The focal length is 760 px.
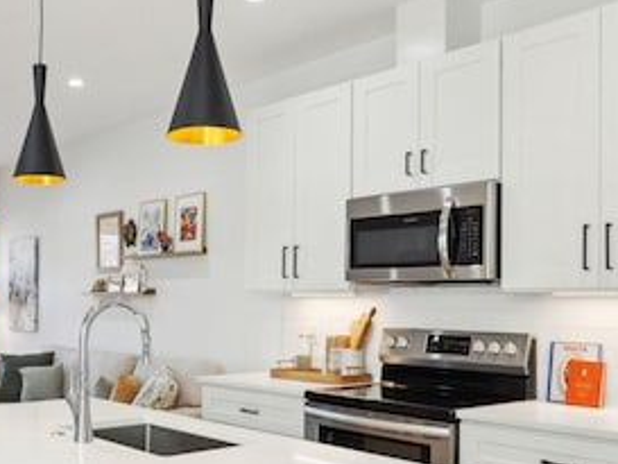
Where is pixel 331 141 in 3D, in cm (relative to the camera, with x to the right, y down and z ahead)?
(9, -46, 417)

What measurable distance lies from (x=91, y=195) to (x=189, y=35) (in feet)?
8.47

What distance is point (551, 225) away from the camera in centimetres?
339

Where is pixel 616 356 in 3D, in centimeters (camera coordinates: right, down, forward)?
(124, 53, 343)

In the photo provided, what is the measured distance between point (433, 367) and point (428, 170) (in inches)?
38.1

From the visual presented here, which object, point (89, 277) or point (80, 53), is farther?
point (89, 277)

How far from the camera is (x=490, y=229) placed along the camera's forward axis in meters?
3.53

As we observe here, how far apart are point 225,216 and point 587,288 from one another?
2.56 metres

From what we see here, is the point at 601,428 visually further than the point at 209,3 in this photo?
Yes

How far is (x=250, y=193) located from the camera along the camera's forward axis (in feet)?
15.0

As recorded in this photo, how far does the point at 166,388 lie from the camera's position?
494cm

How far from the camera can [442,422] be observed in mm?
3210

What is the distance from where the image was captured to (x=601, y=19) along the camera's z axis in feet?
10.9

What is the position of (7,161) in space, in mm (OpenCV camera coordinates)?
(-3067, -740, 7489)

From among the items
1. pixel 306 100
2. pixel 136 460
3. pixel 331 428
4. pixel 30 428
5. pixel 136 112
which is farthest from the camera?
pixel 136 112

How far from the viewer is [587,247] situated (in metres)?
3.28

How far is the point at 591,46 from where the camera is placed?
10.9 ft

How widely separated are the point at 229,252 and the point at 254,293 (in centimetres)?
40

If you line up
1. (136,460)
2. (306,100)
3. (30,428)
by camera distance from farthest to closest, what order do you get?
1. (306,100)
2. (30,428)
3. (136,460)

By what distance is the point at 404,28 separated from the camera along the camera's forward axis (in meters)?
3.98

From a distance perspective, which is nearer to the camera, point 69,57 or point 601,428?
point 601,428

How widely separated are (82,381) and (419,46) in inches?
95.8

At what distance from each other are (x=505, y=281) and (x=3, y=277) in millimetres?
5767
